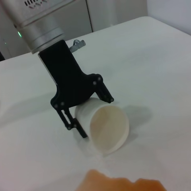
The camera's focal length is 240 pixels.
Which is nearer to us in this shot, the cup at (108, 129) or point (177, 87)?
the cup at (108, 129)
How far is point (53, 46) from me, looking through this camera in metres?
about 0.323 metres
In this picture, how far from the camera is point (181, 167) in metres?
about 0.339 metres
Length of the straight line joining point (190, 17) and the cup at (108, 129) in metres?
about 0.427 metres
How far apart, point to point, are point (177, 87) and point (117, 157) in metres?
about 0.205 metres
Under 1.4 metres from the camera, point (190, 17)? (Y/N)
Y
